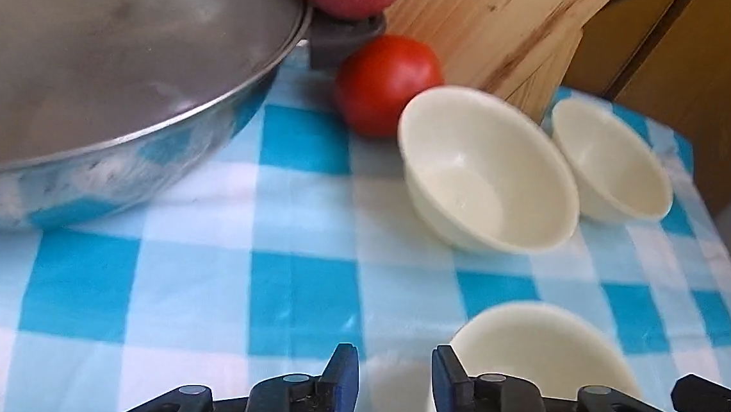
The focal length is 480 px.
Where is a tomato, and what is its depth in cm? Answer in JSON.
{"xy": [388, 82], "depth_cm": 26.7}
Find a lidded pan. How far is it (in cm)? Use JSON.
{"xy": [81, 69], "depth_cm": 14.2}
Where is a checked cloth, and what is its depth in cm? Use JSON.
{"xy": [81, 287], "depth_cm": 18.6}
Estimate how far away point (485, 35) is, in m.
0.294
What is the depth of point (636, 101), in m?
0.459
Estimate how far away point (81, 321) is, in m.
0.178
